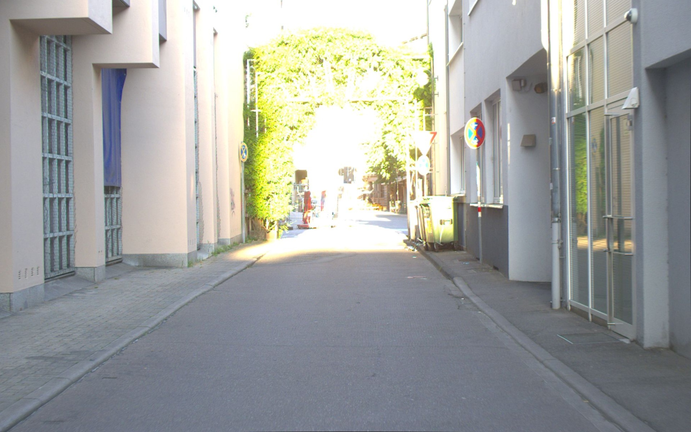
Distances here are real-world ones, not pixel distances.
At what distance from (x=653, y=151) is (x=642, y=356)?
1.89m

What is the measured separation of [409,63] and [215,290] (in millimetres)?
22367

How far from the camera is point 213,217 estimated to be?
98.6 ft

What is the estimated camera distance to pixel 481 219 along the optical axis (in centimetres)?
2725

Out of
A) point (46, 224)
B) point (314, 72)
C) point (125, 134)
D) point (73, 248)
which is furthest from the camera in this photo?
point (314, 72)

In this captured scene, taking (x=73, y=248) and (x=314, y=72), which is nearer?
(x=73, y=248)

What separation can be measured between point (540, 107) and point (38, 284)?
8726mm

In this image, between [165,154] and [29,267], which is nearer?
[29,267]

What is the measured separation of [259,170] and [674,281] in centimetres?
2922

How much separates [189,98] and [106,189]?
4.80m

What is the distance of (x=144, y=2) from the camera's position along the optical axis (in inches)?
802

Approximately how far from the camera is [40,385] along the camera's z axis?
9.82 metres

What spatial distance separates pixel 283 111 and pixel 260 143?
1284 mm

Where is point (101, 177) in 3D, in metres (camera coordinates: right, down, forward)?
(-4.01, -0.56, 20.42)

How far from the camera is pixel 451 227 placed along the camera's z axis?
29818mm

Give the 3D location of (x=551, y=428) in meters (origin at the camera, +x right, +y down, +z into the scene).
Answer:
(1.41, 1.45, 8.34)

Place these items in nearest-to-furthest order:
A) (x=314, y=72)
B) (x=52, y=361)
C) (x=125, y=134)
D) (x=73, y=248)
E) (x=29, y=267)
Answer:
(x=52, y=361)
(x=29, y=267)
(x=73, y=248)
(x=125, y=134)
(x=314, y=72)

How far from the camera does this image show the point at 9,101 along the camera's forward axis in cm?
1524

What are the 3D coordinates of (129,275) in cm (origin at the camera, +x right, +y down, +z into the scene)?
(-392, 117, 2265)

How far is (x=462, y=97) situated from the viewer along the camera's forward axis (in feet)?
109

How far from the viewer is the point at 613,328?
13.3m

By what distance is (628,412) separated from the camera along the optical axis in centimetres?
880

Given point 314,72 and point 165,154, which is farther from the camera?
point 314,72
